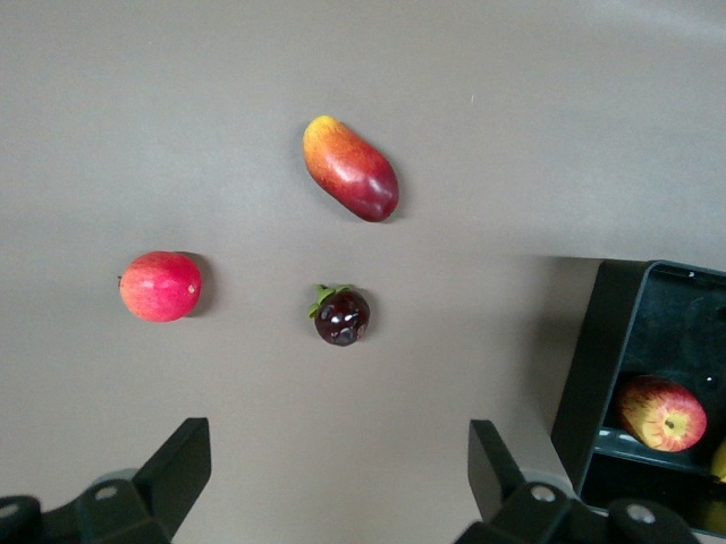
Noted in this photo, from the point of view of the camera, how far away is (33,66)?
0.486m

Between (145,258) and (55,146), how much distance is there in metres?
0.186

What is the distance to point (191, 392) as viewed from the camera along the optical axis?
53.4 cm

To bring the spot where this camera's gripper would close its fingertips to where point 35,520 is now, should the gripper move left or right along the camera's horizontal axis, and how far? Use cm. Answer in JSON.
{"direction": "left", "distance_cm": 6.4}

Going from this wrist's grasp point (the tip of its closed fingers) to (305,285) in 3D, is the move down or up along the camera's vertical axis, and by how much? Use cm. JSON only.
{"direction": "up", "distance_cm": 5.3}

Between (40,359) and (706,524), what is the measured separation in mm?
753

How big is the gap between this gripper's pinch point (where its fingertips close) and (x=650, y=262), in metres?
0.345

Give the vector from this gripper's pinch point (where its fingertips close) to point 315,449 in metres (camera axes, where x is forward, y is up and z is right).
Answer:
(0.370, -0.148, -0.052)

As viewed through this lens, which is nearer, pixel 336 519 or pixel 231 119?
pixel 231 119

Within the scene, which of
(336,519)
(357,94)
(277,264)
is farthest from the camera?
(336,519)

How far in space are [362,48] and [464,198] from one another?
19.3cm

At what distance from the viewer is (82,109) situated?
0.489 metres

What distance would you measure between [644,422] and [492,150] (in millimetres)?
316

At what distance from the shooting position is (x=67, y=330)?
20.91 inches

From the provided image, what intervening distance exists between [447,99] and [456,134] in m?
0.038

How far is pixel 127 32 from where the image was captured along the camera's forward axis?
1.554ft

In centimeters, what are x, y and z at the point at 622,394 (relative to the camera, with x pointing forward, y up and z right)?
(46.6, -12.6, 27.3)

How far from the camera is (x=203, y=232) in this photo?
0.502 metres

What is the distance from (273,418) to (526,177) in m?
0.403

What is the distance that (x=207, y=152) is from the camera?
0.488 meters

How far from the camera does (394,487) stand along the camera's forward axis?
0.536 meters

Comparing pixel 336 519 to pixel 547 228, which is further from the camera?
pixel 336 519

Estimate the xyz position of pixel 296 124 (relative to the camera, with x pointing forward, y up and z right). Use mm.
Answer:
(477, 166, -76)

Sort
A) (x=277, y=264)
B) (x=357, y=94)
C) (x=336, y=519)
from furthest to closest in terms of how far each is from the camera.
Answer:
(x=336, y=519) → (x=277, y=264) → (x=357, y=94)

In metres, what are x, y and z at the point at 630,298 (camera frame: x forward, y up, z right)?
(0.394, -0.020, 0.238)

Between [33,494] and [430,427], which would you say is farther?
[33,494]

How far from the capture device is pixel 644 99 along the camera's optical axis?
451 millimetres
